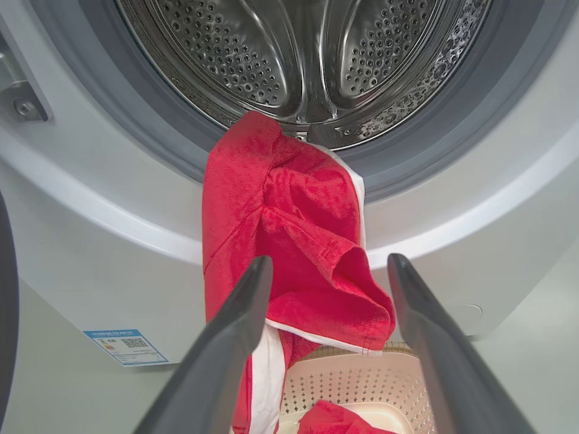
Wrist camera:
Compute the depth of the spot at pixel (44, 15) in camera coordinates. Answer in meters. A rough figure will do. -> The camera is 0.16 m from the spot at pixel (44, 15).
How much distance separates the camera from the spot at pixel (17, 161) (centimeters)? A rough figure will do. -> 21 cm or so.
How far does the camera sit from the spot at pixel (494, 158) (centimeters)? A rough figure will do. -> Depth: 23 cm.
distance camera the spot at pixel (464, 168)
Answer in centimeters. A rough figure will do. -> 23 cm, roughly.
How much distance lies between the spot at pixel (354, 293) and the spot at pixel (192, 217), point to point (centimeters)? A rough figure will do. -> Close to 15 cm.
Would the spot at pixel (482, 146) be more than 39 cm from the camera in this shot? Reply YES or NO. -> NO
